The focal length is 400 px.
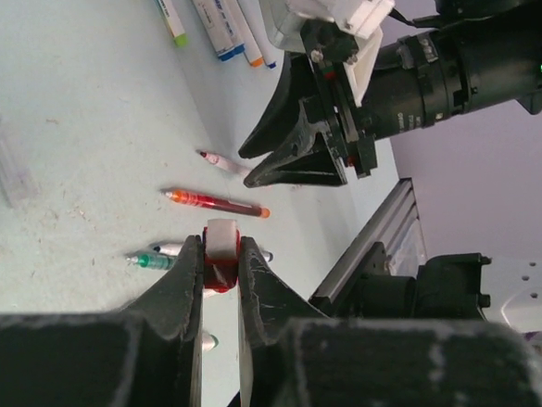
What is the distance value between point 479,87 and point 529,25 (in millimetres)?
38

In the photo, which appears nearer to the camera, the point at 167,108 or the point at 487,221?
the point at 167,108

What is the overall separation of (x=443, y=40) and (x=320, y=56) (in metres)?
0.10

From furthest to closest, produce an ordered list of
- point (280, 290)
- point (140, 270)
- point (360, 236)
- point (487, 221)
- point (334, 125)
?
point (487, 221) > point (360, 236) > point (140, 270) > point (334, 125) > point (280, 290)

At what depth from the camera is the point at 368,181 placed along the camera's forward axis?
60.0cm

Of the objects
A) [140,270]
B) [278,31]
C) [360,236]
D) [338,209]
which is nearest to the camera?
[278,31]

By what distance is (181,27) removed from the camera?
290mm

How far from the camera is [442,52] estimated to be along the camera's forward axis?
23.9 centimetres

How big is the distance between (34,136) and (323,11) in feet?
0.53

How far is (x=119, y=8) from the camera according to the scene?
256mm

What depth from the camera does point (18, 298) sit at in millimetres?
192

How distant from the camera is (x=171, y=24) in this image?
28.6cm

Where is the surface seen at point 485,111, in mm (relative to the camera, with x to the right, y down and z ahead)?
(332, -143, 651)

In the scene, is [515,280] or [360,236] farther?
[360,236]

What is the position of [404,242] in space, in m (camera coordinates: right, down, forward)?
(0.218, 0.064, 0.686)

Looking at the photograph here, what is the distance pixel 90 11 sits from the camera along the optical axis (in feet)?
0.78

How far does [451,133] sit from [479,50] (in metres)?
0.49

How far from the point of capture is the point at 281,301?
0.09 meters

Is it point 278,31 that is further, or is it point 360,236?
point 360,236

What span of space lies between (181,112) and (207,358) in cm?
18.7

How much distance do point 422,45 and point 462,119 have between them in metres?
0.48

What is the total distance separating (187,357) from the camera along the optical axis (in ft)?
0.19

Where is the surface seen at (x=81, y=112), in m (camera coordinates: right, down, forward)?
(-0.114, -0.055, 0.227)
